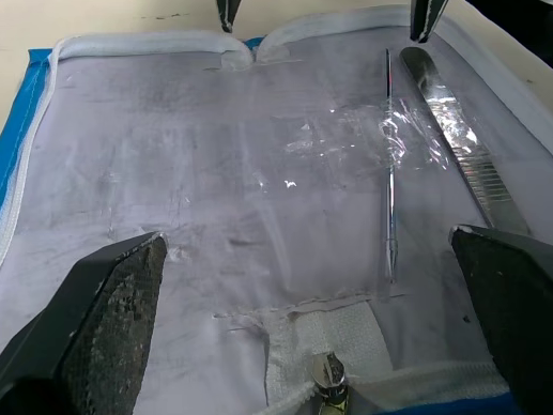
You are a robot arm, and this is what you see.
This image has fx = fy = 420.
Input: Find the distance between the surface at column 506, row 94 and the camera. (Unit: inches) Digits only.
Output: 5.8
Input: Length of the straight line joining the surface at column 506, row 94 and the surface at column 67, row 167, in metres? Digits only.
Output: 0.149
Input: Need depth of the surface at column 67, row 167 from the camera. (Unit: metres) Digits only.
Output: 0.129
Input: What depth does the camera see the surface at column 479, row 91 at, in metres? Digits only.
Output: 0.149
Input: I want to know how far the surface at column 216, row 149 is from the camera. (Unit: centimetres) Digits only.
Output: 13.3
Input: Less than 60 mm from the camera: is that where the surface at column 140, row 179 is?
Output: no
